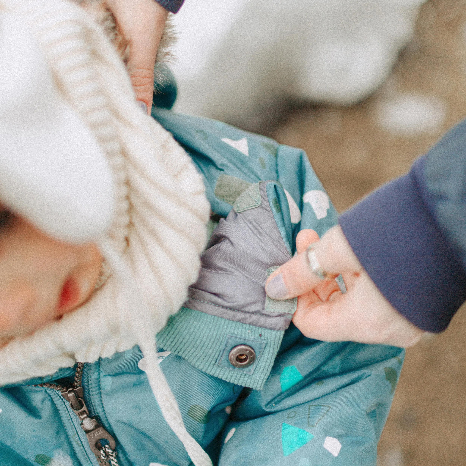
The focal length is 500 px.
**Camera distance of the zipper pull at 88,421? (Unit: inches) Answer in JSON.**
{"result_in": 13.0}

**I need to know which is nearer the camera, pixel 123,48 or pixel 42,32. Answer in JSON.**
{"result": "pixel 42,32"}

**Guess how far the silver ring at 315,263 is from the lens. (Unit: inches) Answer in JSON.**
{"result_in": 10.7}

**Tell me how far into the scene pixel 260,274 sits, measured from the camera. (Unit: inches) Answer in JSON.**
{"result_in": 12.7}

**Where along the depth axis is pixel 400,327, counting from the camera? (Unit: inches) Answer in JSON.**
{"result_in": 10.3}

